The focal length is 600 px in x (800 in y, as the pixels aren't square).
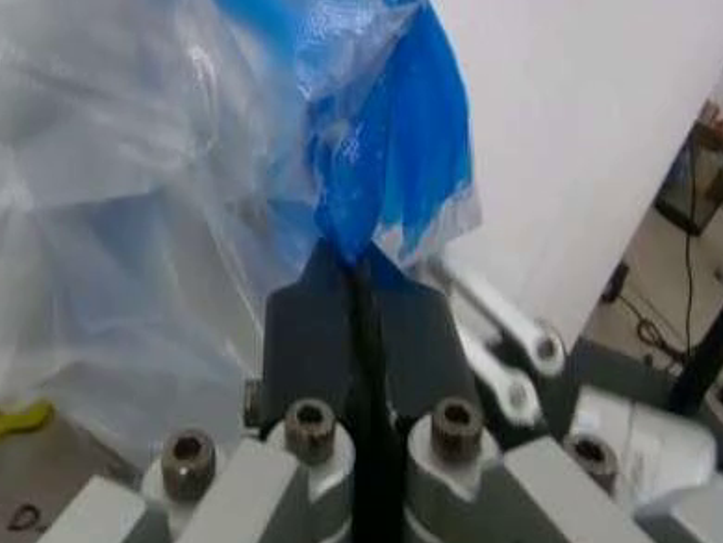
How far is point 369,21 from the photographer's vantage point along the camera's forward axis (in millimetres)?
127

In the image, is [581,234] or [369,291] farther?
[581,234]

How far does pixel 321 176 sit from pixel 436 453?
0.058m

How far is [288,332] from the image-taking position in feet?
0.352

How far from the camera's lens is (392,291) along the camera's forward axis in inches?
4.63

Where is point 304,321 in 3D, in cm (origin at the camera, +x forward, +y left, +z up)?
(11.0, 1.0, -0.7)

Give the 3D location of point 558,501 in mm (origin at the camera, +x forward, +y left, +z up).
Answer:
(72, -23, -20)

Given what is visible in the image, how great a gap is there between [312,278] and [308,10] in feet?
0.146

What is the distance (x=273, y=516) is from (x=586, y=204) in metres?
0.504

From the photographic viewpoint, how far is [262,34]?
133 mm

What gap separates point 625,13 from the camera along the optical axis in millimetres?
448

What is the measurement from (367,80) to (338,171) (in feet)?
0.050

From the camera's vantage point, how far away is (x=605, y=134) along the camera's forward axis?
0.499 m

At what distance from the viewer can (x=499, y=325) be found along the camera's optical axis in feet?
0.637

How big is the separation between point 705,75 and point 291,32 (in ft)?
1.654

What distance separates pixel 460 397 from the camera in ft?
0.315

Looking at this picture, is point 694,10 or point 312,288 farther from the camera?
point 694,10

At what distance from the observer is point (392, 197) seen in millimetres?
133

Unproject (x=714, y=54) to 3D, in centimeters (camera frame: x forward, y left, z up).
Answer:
(52.3, -28.4, 13.2)
